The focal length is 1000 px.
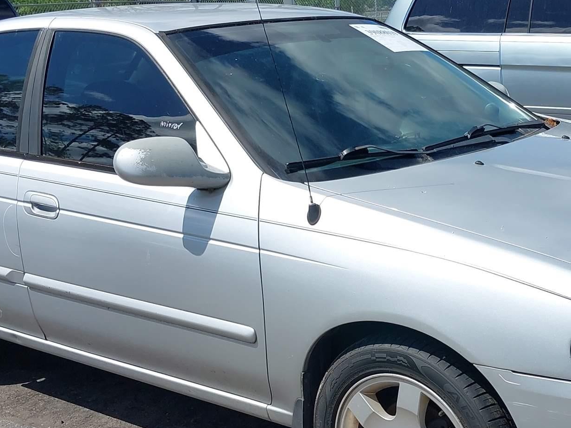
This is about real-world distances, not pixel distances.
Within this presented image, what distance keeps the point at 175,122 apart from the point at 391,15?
5.11 meters

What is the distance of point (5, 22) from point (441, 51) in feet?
13.6

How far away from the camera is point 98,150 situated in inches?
154

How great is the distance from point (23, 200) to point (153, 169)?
99 cm

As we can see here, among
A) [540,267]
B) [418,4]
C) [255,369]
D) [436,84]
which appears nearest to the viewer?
[540,267]

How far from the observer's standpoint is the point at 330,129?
140 inches

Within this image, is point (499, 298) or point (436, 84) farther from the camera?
point (436, 84)

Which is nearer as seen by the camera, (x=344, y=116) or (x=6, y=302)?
(x=344, y=116)

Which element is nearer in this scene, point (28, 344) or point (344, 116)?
point (344, 116)

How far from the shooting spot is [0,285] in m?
4.32

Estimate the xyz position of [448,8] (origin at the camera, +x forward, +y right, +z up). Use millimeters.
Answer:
(8035, 1296, 1627)

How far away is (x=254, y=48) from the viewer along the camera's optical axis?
387cm

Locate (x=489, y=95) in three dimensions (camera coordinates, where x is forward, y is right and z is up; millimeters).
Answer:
(4296, 873, 508)

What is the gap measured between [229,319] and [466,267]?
3.15 ft

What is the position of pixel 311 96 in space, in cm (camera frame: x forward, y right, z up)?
(368, 10, 42)

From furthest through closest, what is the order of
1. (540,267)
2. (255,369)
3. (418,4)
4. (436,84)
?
(418,4) > (436,84) > (255,369) > (540,267)

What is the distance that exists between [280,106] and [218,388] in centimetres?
102

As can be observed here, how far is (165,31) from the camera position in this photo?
3.86 meters

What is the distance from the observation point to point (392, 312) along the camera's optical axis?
2.86 metres

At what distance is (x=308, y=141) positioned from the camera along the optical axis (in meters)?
3.48

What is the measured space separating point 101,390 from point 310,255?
2.09 meters

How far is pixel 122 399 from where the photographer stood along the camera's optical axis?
185 inches

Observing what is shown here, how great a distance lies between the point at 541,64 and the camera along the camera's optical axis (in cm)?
737
